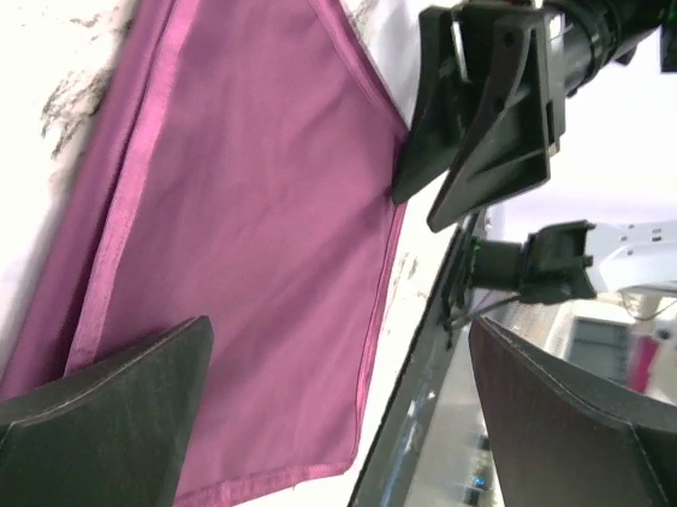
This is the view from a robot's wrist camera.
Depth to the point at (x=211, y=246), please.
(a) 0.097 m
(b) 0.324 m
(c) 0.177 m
(c)
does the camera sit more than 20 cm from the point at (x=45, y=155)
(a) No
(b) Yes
(a)
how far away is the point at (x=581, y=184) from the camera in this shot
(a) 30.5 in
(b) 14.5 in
(a)
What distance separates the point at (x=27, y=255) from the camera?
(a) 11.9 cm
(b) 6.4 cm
(a)
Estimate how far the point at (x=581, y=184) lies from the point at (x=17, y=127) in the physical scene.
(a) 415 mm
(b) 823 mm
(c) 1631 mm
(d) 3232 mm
(b)
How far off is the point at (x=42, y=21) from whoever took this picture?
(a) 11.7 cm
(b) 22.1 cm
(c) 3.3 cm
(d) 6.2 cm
(a)
